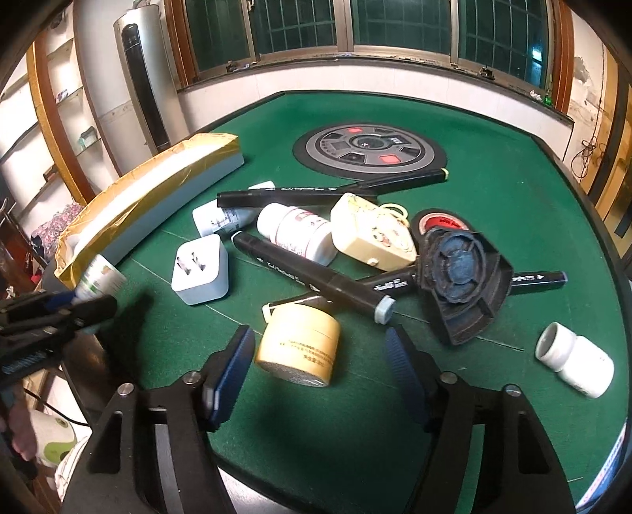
**Distance between the yellow jar near (300, 344) and the green table near (514, 178) please
Use inches. Digits only.**
14.4

**Distance between the point at (458, 338) and the point at (223, 457) please
Use inches. Digits only.**
5.7

**Distance between the point at (401, 88) and the point at (504, 378) please
Use inches. Digits only.**
53.6

**Distance between the point at (320, 253) and the point at (294, 82) please
Use inches. Digits only.**
58.0

